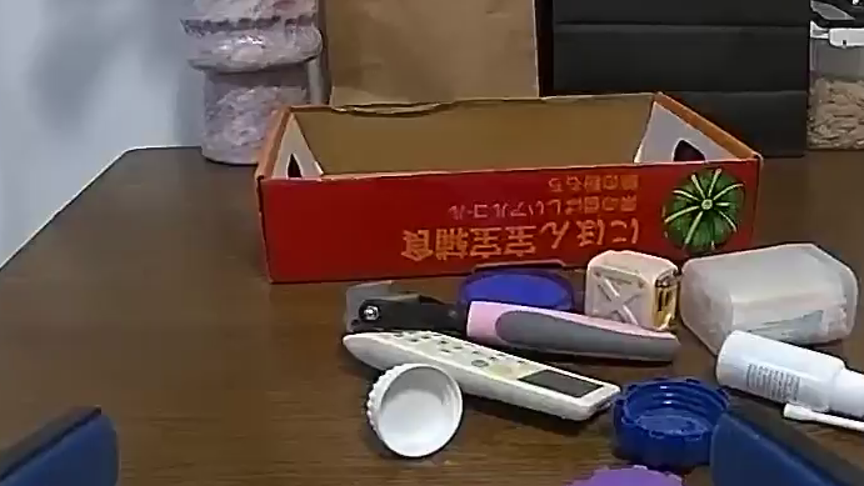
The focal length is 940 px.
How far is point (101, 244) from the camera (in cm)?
67.0
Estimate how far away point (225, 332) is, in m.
0.52
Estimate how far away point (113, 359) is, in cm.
49.1
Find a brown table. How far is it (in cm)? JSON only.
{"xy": [123, 351], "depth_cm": 50.3}
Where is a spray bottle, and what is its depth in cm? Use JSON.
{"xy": [810, 379], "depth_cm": 40.1}
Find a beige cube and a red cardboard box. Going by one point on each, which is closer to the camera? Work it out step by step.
Beige cube: pixel (632, 289), depth ≈ 49.0 cm
Red cardboard box: pixel (498, 220), depth ≈ 58.8 cm
Compare the depths: 49.0 < 58.8
Answer: beige cube
